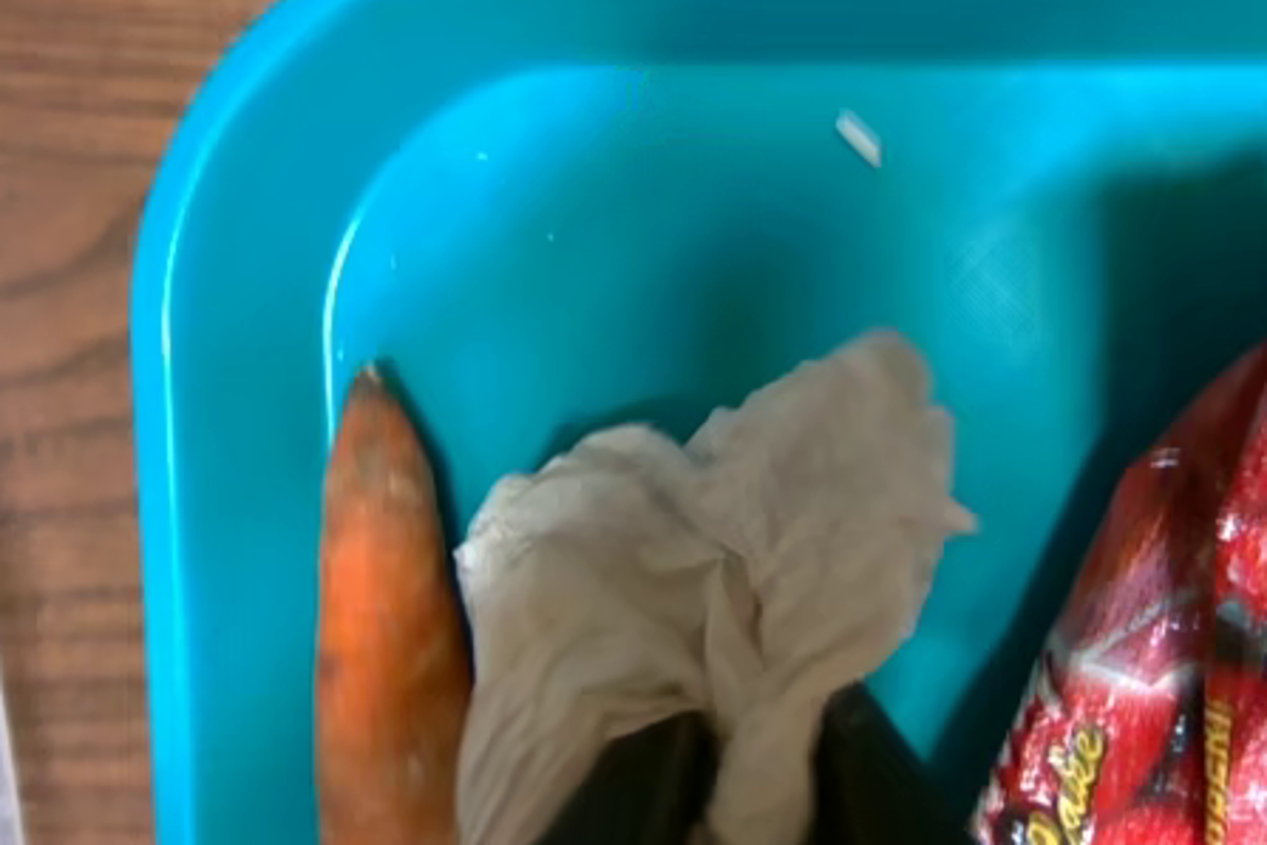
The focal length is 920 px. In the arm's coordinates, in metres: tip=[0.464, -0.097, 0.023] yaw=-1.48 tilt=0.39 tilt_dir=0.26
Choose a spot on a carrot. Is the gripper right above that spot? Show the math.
Carrot: pixel (395, 681)
Where the gripper would land: (772, 641)
Offset right in the image ≈ -0.042 m
Offset up in the image ≈ 0.000 m
Image right, in the arm's axes = (cos(yaw), sin(yaw)) = (cos(-1.48), sin(-1.48)) = (0.091, -0.996)
Image up, in the arm's axes = (-sin(yaw), cos(yaw)) = (0.996, 0.091)
Move = offset right · image right + offset up · image up = -0.042 · (0.091, -0.996) + 0.000 · (0.996, 0.091) = (-0.004, 0.042) m
New position = tip + move = (0.464, -0.097) + (-0.004, 0.042) = (0.460, -0.055) m
Distance to move = √((-0.004)² + 0.042²) = 0.042 m
Lined up (within 0.02 m)? 0.042 ≥ 0.02, so no
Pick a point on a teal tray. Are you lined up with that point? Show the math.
Teal tray: pixel (520, 188)
Where the gripper would land: (772, 641)
Offset right in the image ≈ -0.032 m
Offset up in the image ≈ 0.057 m
Image right, in the arm's axes = (cos(yaw), sin(yaw)) = (cos(-1.48), sin(-1.48)) = (0.091, -0.996)
Image up, in the arm's axes = (-sin(yaw), cos(yaw)) = (0.996, 0.091)
Move = offset right · image right + offset up · image up = -0.032 · (0.091, -0.996) + 0.057 · (0.996, 0.091) = (0.054, 0.037) m
New position = tip + move = (0.464, -0.097) + (0.054, 0.037) = (0.518, -0.060) m
Distance to move = √(0.054² + 0.037²) = 0.065 m
Lined up (within 0.02 m)? 0.065 ≥ 0.02, so no
